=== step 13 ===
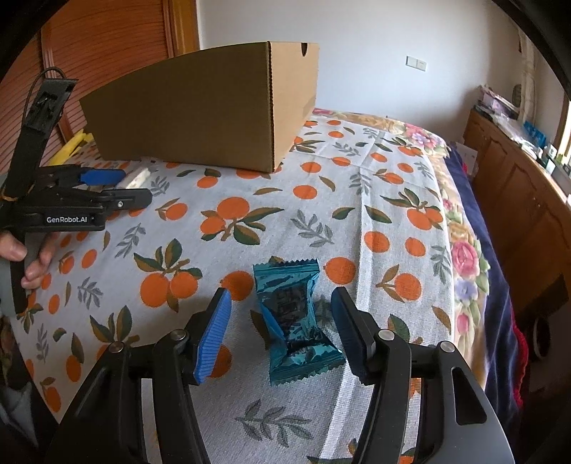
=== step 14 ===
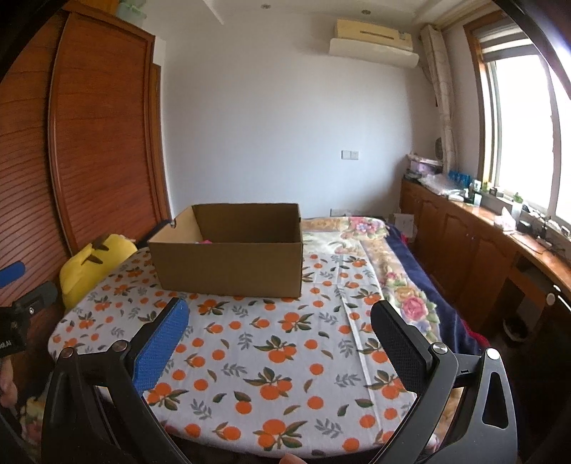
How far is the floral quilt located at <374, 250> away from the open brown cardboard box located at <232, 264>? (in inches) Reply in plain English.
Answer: The distance separating the floral quilt located at <374, 250> and the open brown cardboard box located at <232, 264> is roughly 36.9 inches.
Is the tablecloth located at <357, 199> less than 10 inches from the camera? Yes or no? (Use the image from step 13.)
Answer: yes
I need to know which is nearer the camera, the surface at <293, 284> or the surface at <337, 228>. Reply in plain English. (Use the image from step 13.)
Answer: Between the surface at <293, 284> and the surface at <337, 228>, the one more in the foreground is the surface at <293, 284>.
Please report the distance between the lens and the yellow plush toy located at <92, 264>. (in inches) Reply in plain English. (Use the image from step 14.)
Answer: The z-distance from the camera to the yellow plush toy located at <92, 264> is 23.3 inches.
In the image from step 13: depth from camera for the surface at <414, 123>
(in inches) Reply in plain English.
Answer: The depth of the surface at <414, 123> is 58.2 inches.
